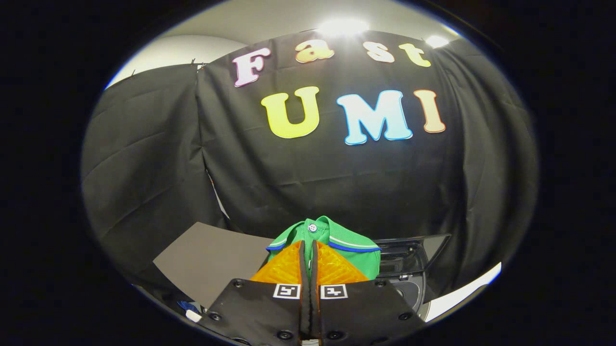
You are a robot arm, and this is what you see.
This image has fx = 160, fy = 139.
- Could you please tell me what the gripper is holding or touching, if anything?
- The gripper appears to be holding a green garment with a collar.
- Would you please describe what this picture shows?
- A fisheye view shows a gripper with orange fingers and black-and-white markers at a green collared garment, in front of a black curtain with colourful letters spelling "Fast UMI".
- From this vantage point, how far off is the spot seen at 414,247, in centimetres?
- about 28.3 centimetres
